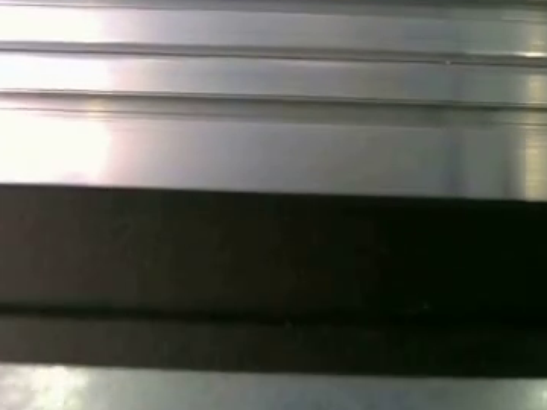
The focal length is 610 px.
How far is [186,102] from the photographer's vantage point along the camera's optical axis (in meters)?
0.225

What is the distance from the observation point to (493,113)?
0.216 meters

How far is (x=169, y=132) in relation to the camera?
22.4 centimetres

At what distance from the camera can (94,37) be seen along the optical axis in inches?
8.82

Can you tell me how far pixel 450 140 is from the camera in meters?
0.217

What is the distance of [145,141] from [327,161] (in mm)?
67

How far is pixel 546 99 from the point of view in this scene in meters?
0.213

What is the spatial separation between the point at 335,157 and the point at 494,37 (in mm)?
74

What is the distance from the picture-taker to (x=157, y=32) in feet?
0.730

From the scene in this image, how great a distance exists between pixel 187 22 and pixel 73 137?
5.9 cm

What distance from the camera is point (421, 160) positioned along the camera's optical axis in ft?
0.715

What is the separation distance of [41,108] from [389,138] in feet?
0.421

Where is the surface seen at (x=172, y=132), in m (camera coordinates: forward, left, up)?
(0.224, 0.037, 0.027)

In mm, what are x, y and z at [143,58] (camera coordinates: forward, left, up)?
(224, 47, 54)

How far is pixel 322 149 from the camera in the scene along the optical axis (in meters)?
0.220

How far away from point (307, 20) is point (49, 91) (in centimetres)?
9.8

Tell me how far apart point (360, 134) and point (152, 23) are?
0.086 metres

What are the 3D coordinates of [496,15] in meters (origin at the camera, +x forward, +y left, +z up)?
(0.214, -0.082, 0.070)
